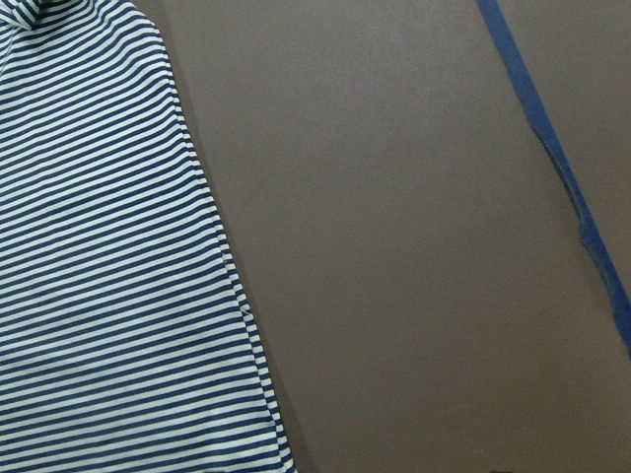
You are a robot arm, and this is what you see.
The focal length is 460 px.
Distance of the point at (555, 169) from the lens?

Around 23.8 cm

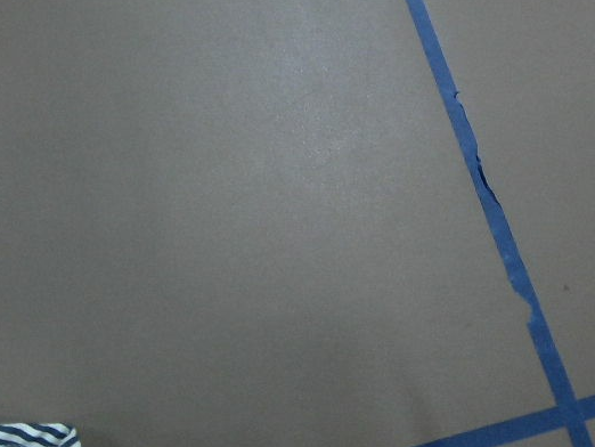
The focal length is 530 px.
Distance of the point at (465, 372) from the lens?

Around 26.1 cm

